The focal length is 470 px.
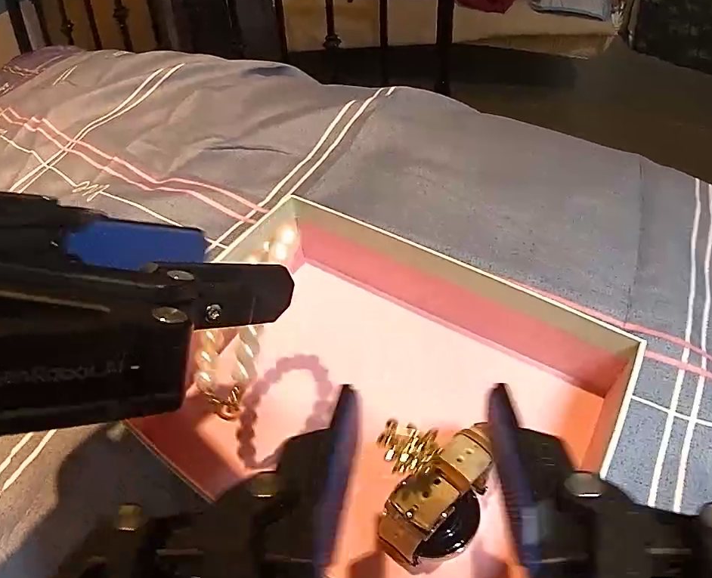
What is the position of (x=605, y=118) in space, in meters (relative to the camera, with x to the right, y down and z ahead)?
(0.830, -0.582, 1.331)

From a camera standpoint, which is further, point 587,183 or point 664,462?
point 587,183

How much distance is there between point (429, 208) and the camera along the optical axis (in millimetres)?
313

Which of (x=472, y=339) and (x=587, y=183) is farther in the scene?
(x=587, y=183)

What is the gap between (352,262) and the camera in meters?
0.262

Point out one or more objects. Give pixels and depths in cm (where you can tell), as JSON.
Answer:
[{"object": "small gold chain", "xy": [407, 440]}, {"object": "gold watch", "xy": [433, 500], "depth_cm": 13.9}]

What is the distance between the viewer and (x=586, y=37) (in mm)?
1073

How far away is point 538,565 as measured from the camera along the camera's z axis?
2.53 inches

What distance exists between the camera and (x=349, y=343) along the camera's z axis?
9.70 inches

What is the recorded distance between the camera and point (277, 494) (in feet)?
0.262

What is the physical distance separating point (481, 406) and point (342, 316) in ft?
0.297

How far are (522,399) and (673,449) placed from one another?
8.6cm

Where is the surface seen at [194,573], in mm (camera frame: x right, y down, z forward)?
(-30, 49, 67)

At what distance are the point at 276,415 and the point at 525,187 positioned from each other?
0.774 feet

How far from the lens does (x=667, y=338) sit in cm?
22.4

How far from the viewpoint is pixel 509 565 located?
164 mm

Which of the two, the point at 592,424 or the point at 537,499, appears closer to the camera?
the point at 537,499

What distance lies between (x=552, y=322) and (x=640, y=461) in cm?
8.5
